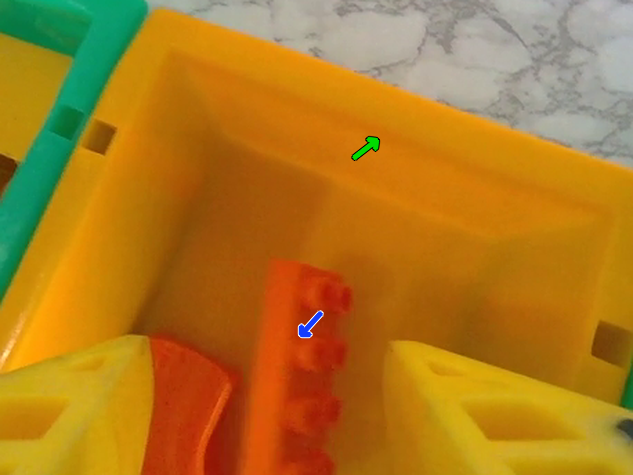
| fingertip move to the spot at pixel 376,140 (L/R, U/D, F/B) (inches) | 1 right / 1 up / 2 forward |
